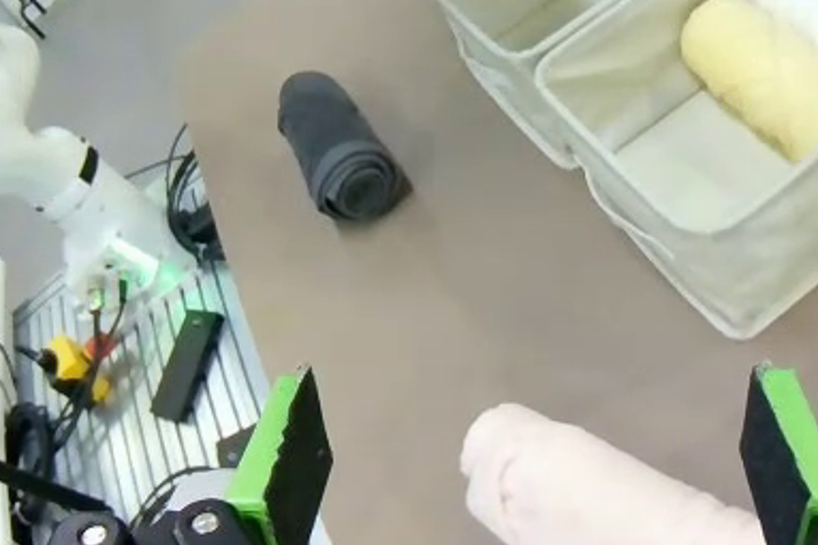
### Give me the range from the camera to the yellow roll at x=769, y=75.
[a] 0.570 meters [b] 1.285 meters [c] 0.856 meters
[a]

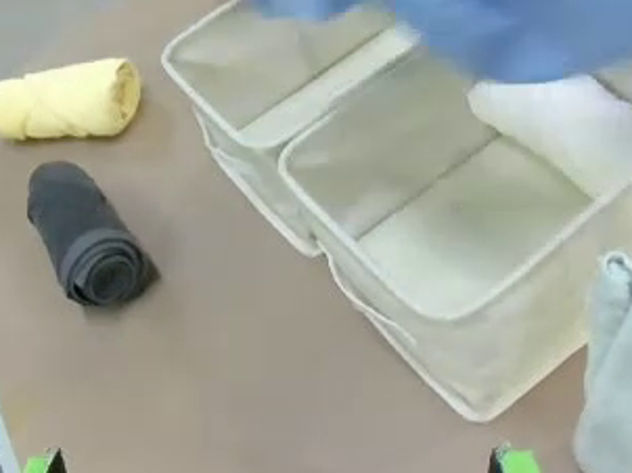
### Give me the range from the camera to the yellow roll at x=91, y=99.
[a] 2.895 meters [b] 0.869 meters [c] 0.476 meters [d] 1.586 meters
[b]

